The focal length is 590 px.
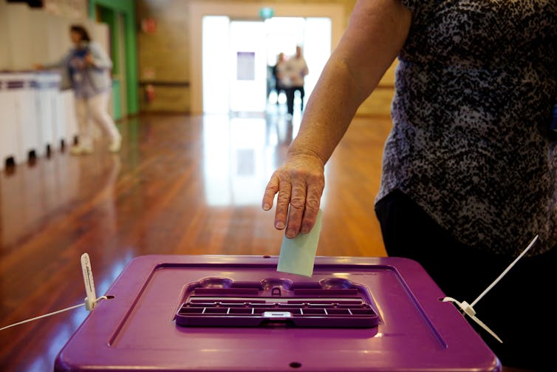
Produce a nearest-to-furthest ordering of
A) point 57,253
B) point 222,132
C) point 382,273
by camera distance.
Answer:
1. point 382,273
2. point 57,253
3. point 222,132

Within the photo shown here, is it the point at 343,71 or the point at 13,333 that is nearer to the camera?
the point at 343,71

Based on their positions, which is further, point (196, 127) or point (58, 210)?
point (196, 127)

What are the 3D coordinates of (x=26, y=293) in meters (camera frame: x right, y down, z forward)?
(-1.09, 0.46, 2.54)

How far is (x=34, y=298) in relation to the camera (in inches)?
97.6

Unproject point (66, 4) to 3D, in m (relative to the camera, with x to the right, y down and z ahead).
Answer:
(-2.95, -2.52, 8.17)

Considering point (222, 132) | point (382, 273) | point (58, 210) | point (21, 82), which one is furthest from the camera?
point (222, 132)

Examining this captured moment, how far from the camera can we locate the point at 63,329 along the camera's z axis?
2.17 meters

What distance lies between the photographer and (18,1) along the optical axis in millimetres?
6824

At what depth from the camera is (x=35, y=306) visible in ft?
7.83

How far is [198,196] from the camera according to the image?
4621mm

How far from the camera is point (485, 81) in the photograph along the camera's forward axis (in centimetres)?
110

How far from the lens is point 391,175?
49.4 inches

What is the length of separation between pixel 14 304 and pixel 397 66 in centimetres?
192

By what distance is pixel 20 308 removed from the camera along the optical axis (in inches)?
93.6

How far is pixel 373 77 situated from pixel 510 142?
290mm

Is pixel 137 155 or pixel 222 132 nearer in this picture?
pixel 137 155

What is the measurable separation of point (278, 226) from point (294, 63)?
11.1 metres

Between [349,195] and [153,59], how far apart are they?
938 cm

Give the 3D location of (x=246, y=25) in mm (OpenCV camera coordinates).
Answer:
(-712, -3553, 13031)

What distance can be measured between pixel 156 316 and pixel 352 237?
2723 mm

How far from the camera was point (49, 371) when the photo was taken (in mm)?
1844

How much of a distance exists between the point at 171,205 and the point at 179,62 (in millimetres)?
9295
